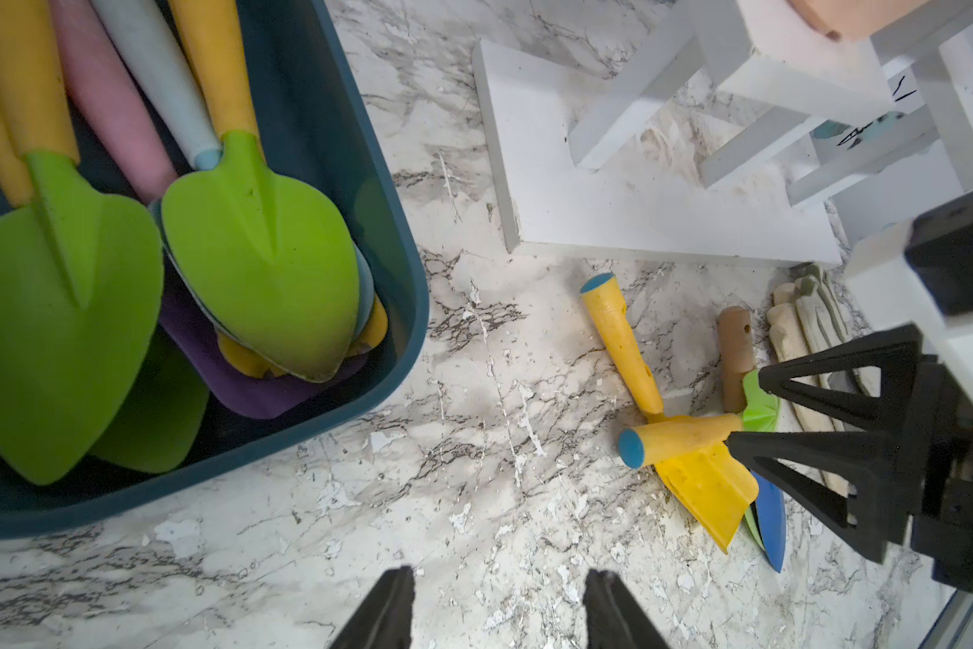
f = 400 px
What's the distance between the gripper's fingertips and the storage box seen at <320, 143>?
21.4 centimetres

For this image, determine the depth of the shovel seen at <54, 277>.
15.3 centimetres

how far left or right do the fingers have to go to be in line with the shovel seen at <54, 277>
16.9 centimetres to the left

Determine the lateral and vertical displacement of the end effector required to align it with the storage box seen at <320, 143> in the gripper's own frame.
9.2 centimetres to the left; 8.9 centimetres up

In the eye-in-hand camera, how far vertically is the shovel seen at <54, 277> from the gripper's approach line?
4.6 centimetres up

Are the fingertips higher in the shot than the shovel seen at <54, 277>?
no

